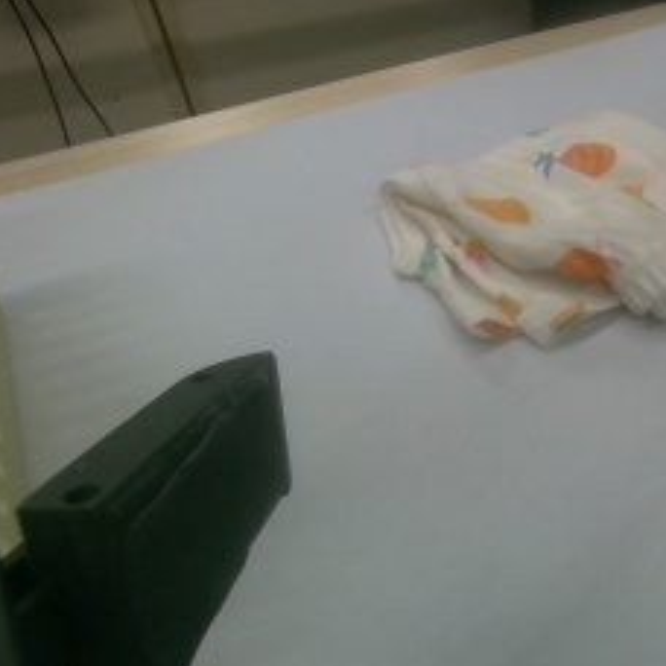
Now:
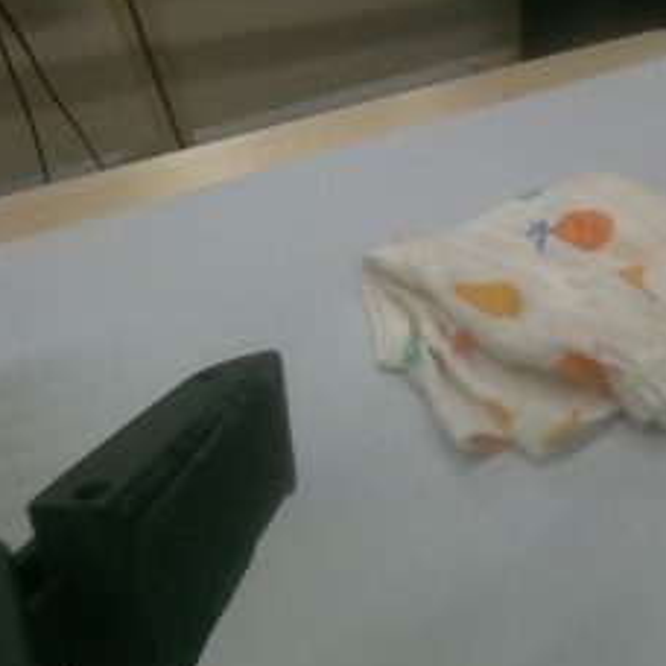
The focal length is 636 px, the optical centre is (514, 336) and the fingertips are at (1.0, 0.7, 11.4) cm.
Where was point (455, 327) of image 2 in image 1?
[467, 236]
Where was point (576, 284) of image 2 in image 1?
[580, 202]
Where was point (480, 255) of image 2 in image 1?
[491, 179]
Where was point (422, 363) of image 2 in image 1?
[437, 268]
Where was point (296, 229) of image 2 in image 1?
[317, 168]
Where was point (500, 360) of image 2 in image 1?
[510, 265]
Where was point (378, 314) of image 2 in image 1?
[395, 231]
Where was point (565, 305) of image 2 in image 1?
[569, 216]
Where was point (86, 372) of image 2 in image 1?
[130, 283]
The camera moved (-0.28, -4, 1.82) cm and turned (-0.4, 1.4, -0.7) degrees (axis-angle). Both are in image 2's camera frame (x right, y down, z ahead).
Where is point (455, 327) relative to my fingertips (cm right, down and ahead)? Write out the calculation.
Match in image 1: (467, 236)
Lens distortion: small
Without the rotation = (467, 236) rotated by (0.4, -1.4, 0.7) degrees = (453, 231)
Shift in y = 231 - 327 = -96 px
Pixels from centre = 231 - 336 = -105 px
Depth = (focal length · move down - pixels from centre · move ahead) / shift = (636 · (-4) - (-105) · 1.82) / (-96) = (-2544 - (-191.1)) / (-96) = -2352.9 / (-96) = 24.5 cm
Right of the camera = (x - centre x) · depth / focal length = (455 - 514) · 24.5 / 636 = -2.3 cm
Down from the camera = (y - centre y) · depth / focal length = (327 - 336) · 24.5 / 636 = -0.3 cm
From the fingertips = (right, down, depth) - fingertips = (-2.3, -0.3, 24.5) - (1.0, 0.7, 11.4) = (-3.3, -1.0, 13.1) cm
Between the fingers? no
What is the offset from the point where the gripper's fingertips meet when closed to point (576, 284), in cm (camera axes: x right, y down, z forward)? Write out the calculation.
Match in image 1: (580, 202)
Lens distortion: small
Without the rotation = (580, 202) rotated by (0.4, -1.4, 0.7) degrees = (566, 198)
Shift in y = 198 - 284 = -86 px
Pixels from centre = 198 - 336 = -138 px
Depth = (focal length · move down - pixels from centre · move ahead) / shift = (636 · (-4) - (-138) · 1.82) / (-86) = (-2544 - (-251.16)) / (-86) = -2292.84 / (-86) = 26.7 cm
Right of the camera = (x - centre x) · depth / focal length = (576 - 514) · 26.7 / 636 = 2.6 cm
Down from the camera = (y - centre y) · depth / focal length = (284 - 336) · 26.7 / 636 = -2.2 cm
From the fingertips = (right, down, depth) - fingertips = (2.6, -2.2, 26.7) - (1.0, 0.7, 11.4) = (1.6, -2.9, 15.3) cm
Between the fingers? no
